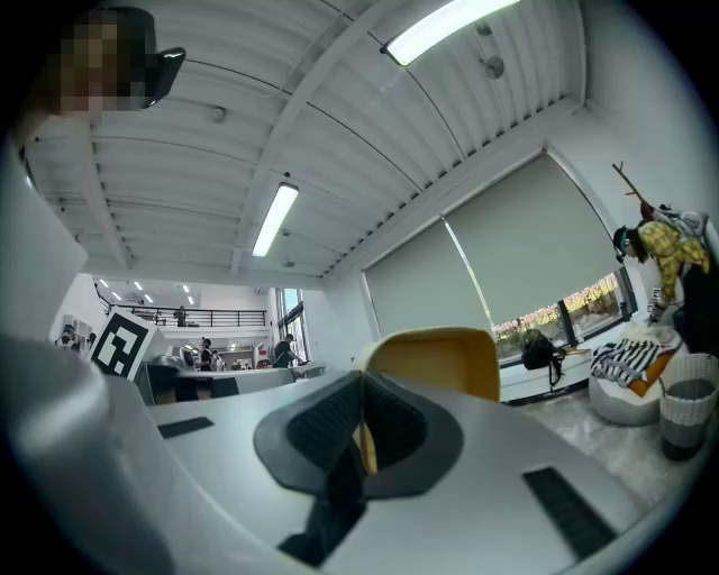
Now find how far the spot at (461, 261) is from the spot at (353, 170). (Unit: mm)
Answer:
Roughly 1745 millimeters in a straight line.
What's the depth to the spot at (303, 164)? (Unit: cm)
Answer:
Maybe 143.1 centimeters.
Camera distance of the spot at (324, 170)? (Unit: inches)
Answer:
It's roughly 61.4 inches from the lens.
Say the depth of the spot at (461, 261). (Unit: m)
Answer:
I'd say 2.051 meters.
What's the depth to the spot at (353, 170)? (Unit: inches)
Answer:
The spot at (353, 170) sits about 64.9 inches away.
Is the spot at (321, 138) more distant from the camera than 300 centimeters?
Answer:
No.
